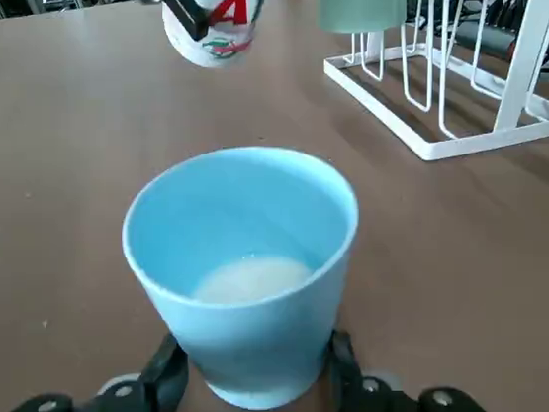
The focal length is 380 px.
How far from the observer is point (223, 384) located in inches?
5.30

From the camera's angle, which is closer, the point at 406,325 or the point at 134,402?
the point at 134,402

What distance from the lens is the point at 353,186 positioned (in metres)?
0.269

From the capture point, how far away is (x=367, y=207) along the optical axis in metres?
0.249

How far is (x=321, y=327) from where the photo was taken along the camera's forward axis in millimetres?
121

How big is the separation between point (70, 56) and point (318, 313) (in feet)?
2.157

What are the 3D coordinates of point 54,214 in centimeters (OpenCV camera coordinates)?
(-15.7, 0.6, 27.5)

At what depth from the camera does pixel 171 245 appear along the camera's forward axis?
14.2 centimetres

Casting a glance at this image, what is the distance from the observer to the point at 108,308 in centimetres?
20.2

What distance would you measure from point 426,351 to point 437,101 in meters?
0.271

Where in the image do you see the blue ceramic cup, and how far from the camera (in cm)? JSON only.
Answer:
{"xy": [242, 271], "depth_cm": 16.4}

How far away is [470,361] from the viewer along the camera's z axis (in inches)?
6.31

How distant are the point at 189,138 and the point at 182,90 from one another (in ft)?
0.418

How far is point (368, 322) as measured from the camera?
7.13 inches

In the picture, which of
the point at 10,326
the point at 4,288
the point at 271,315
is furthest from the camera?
the point at 4,288

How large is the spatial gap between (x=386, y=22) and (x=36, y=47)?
2.128 ft

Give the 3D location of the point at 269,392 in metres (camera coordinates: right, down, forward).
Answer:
(-0.002, 0.067, 0.137)

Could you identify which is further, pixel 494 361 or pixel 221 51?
pixel 221 51
